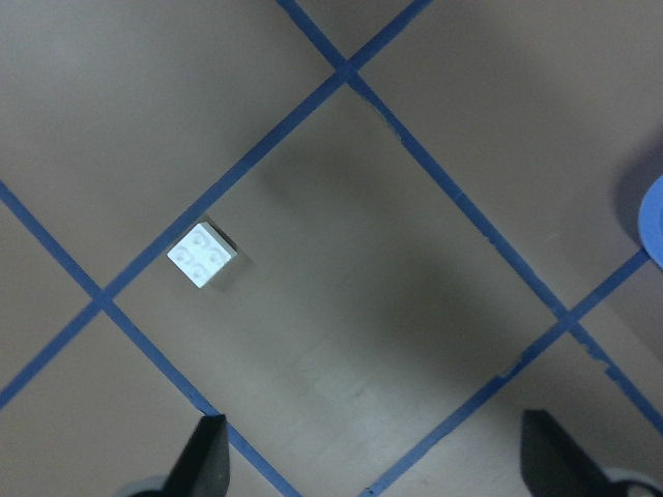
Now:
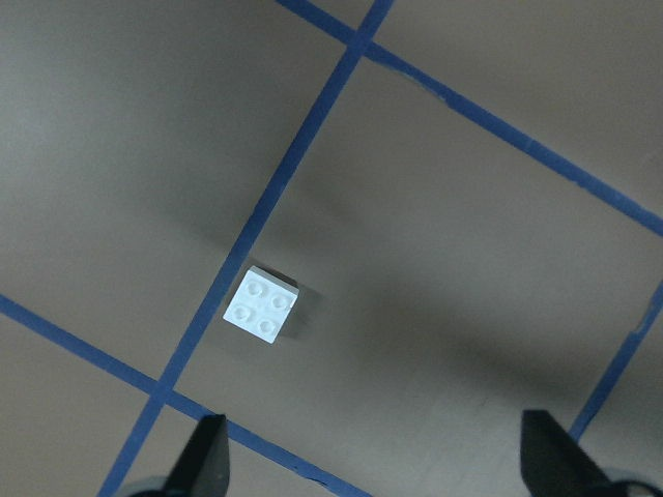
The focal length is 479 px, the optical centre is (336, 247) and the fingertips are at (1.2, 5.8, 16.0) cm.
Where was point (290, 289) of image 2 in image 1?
[227, 249]
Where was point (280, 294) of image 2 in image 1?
[217, 250]
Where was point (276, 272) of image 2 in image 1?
[222, 232]
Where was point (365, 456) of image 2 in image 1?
[249, 405]
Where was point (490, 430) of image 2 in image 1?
[358, 418]
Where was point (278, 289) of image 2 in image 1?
[217, 246]
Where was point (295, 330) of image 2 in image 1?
[222, 284]
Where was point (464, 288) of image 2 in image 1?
[370, 296]
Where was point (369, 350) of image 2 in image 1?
[277, 320]
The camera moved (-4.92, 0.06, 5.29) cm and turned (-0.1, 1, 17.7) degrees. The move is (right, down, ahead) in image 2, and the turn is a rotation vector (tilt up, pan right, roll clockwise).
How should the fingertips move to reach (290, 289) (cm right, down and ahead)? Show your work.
Same point in image 1: (227, 249)
Lens distortion: small
Without the rotation = (227, 249) rotated by (0.1, -1, -17.7) degrees = (224, 283)
Parallax in x = 224 − 290 = -66 px
Pixels from centre = 224 − 336 = -112 px
Depth = (focal length × move right − pixels from centre × move ahead) / parallax = (479 × (-4.92) − (-112) × 5.29) / (-66) = (-2356.68 − (-592.48)) / (-66) = -1764.2 / (-66) = 26.7 cm
Right of the camera = (x − centre x) × depth / focal length = (290 − 336) × 26.7 / 479 = -2.6 cm
Down from the camera = (y − centre y) × depth / focal length = (289 − 247) × 26.7 / 479 = 2.3 cm
Offset = (right, down, depth) − fingertips = (-2.6, 2.3, 26.7) − (1.2, 5.8, 16.0) = (-3.8, -3.5, 10.7) cm
Between the fingers? no
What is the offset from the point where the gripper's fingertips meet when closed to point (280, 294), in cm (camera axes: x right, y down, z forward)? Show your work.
Same point in image 1: (217, 250)
Lens distortion: small
Without the rotation = (217, 250) rotated by (0.1, -1, -17.7) degrees = (215, 287)
Parallax in x = 215 − 280 = -65 px
Pixels from centre = 215 − 336 = -121 px
Depth = (focal length × move right − pixels from centre × move ahead) / parallax = (479 × (-4.92) − (-121) × 5.29) / (-65) = (-2356.68 − (-640.09)) / (-65) = -1716.59 / (-65) = 26.4 cm
Right of the camera = (x − centre x) × depth / focal length = (280 − 336) × 26.4 / 479 = -3.1 cm
Down from the camera = (y − centre y) × depth / focal length = (294 − 247) × 26.4 / 479 = 2.6 cm
Offset = (right, down, depth) − fingertips = (-3.1, 2.6, 26.4) − (1.2, 5.8, 16.0) = (-4.3, -3.2, 10.4) cm
Between the fingers? no
